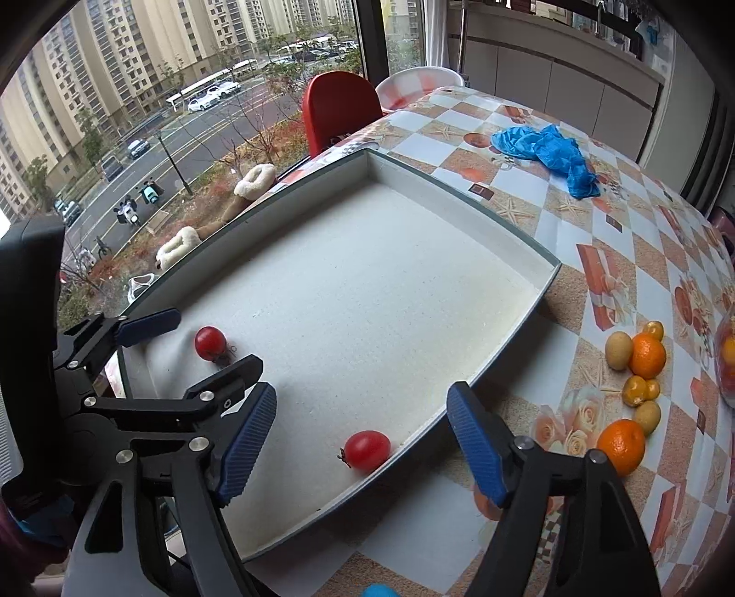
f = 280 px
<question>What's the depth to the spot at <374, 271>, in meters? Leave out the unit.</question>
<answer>0.209</answer>
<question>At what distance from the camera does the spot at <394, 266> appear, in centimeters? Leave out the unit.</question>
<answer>21.0</answer>
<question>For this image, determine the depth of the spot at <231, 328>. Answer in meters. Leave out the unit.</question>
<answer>0.196</answer>
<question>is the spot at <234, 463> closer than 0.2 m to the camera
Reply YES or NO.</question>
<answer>YES.</answer>
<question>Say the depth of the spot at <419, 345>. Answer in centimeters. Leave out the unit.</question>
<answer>17.7</answer>
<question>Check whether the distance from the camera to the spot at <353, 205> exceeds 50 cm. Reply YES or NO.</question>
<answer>NO.</answer>
